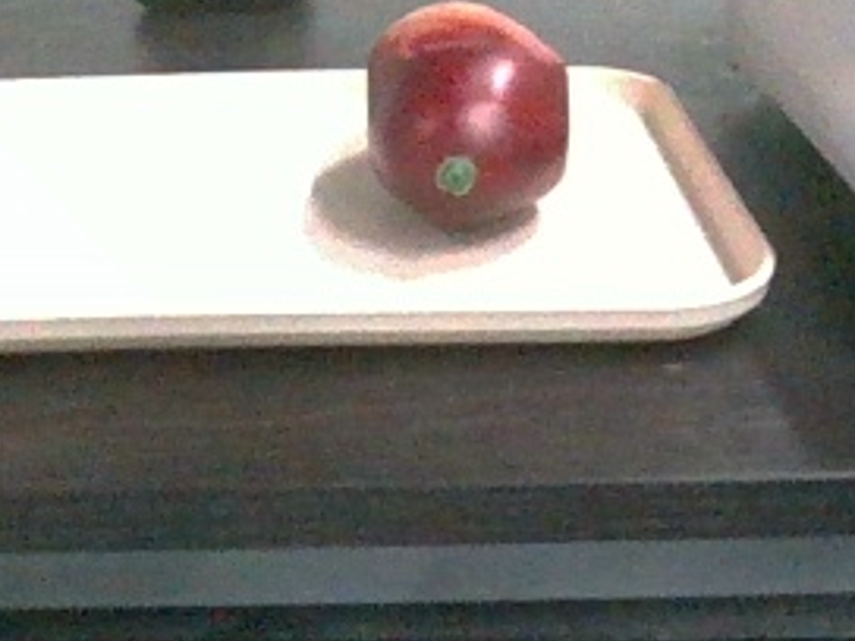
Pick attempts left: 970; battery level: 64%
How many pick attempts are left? 970 pick attempts
Estimate how far from the lens the dark red mango near <469, 114> is. 13.8 inches
how wide the dark red mango near <469, 114> is? 2.2 inches
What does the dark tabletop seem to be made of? Dark wood
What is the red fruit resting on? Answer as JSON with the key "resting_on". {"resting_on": "white tray"}
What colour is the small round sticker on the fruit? Green
